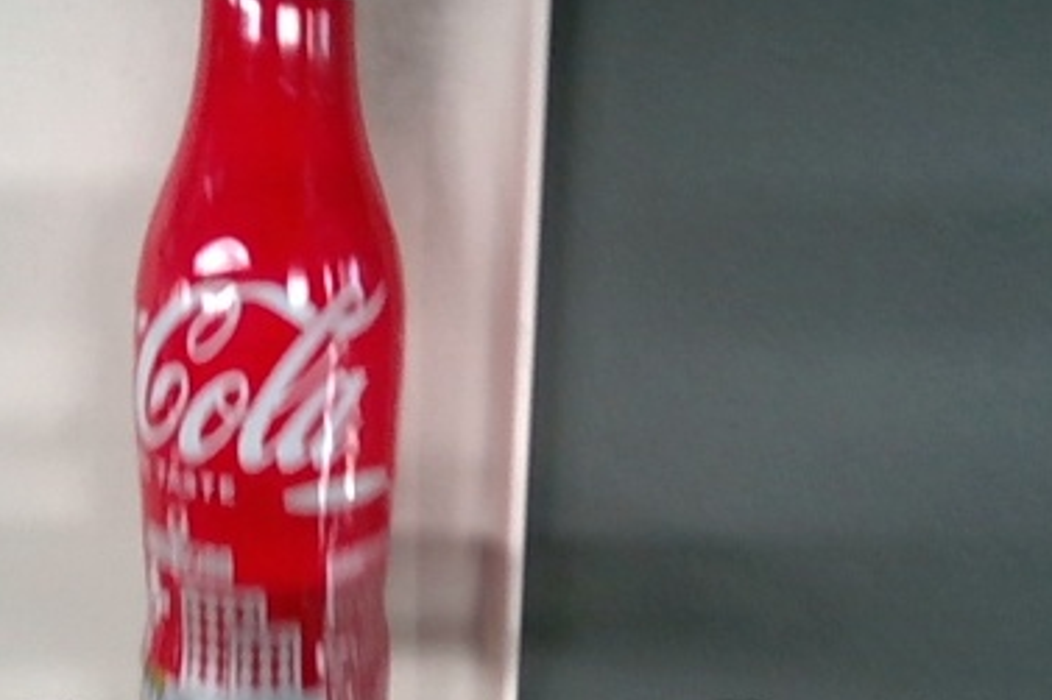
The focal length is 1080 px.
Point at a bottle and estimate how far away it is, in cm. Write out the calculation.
Position in the image: (266, 291)
Edge pixels: (135, 347), (403, 347)
Apparent size = 403 − 135 = 268 px
Actual size ≈ 4.8 cm
Distance = focal length × actual size / apparent size = 1080 × 4.8 / 268 = 19.3 cm
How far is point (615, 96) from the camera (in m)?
0.229
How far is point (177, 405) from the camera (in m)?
0.186
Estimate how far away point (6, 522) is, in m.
0.254
